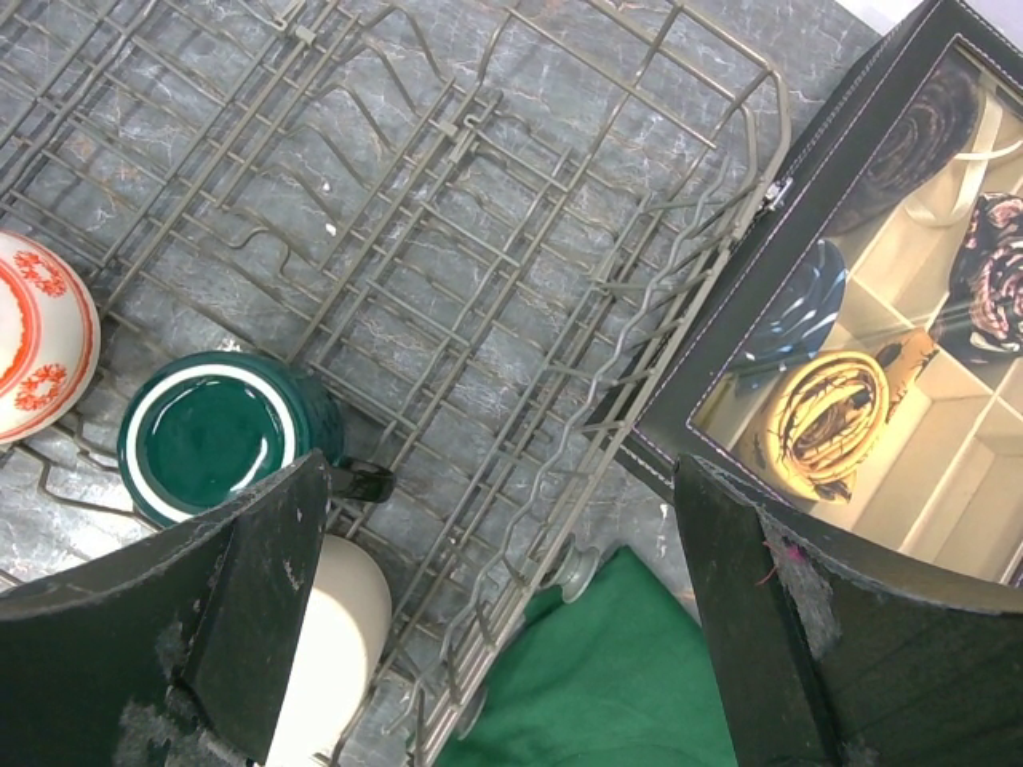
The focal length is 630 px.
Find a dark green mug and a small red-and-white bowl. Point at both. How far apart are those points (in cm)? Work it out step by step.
Dark green mug: pixel (221, 419), depth ~ 26.7 cm
Small red-and-white bowl: pixel (48, 310), depth ~ 30.1 cm
Gap in the image plane ~ 11.3 cm
Depth gap = 30.1 - 26.7 = 3.4 cm
Straight-line distance = sqrt(gap in the image plane**2 + depth gap**2) = sqrt(11.3**2 + 3.4**2) = 11.8 cm
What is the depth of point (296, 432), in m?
0.270
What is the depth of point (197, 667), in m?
0.087
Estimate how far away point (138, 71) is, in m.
0.372
